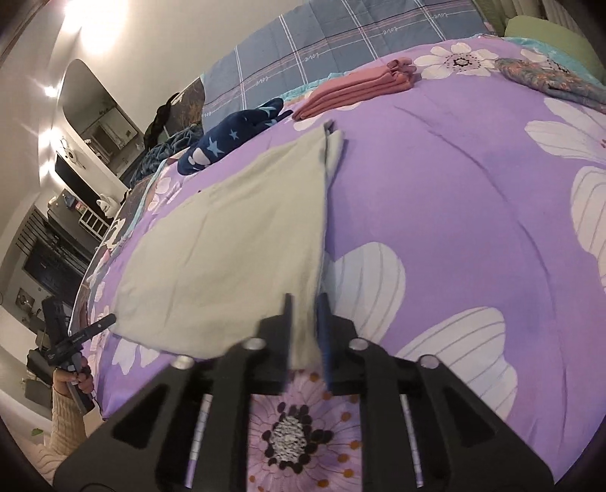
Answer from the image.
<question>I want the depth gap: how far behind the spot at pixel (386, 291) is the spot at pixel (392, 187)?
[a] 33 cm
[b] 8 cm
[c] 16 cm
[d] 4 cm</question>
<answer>[d]</answer>
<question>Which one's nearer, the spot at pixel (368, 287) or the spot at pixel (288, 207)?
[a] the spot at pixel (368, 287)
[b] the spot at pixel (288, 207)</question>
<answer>[a]</answer>
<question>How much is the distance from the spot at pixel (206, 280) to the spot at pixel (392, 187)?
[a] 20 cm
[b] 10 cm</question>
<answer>[a]</answer>
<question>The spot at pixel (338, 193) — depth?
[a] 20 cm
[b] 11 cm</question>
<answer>[a]</answer>
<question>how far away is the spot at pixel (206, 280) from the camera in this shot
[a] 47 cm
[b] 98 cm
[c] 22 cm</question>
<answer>[c]</answer>
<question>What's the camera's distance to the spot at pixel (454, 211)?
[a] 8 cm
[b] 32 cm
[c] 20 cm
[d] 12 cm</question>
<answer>[d]</answer>
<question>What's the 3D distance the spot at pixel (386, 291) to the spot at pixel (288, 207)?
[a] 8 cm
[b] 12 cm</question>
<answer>[b]</answer>
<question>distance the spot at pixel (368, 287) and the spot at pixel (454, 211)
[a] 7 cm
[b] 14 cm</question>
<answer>[a]</answer>
